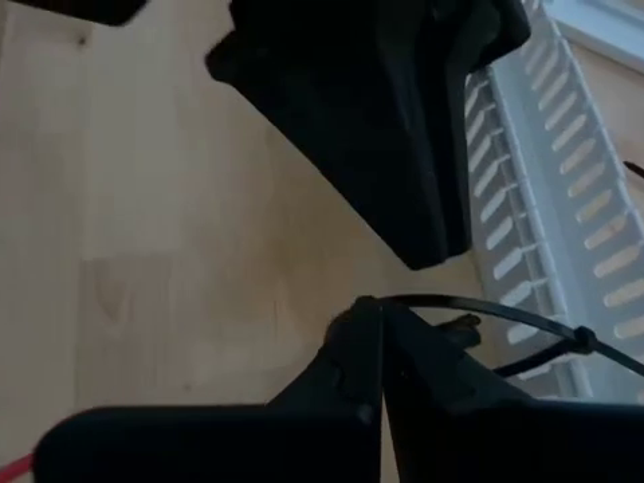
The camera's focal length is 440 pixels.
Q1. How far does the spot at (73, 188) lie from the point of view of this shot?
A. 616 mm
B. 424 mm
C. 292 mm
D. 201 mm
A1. D.

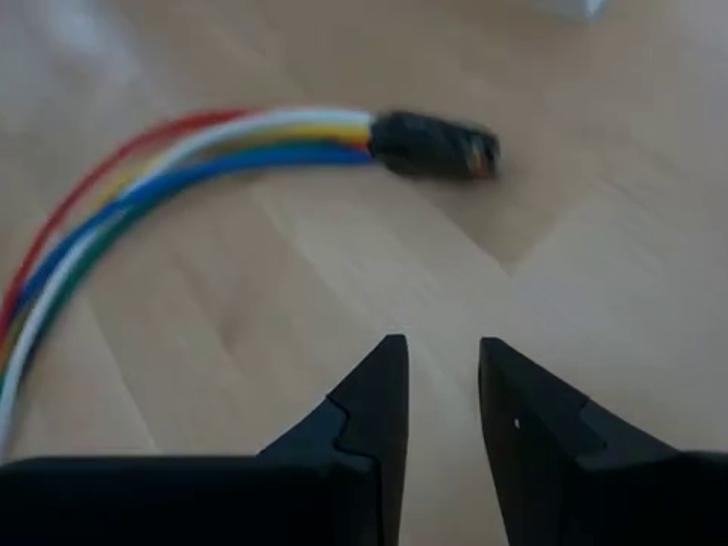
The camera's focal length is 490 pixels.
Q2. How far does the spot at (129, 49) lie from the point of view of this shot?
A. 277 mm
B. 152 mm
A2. A.

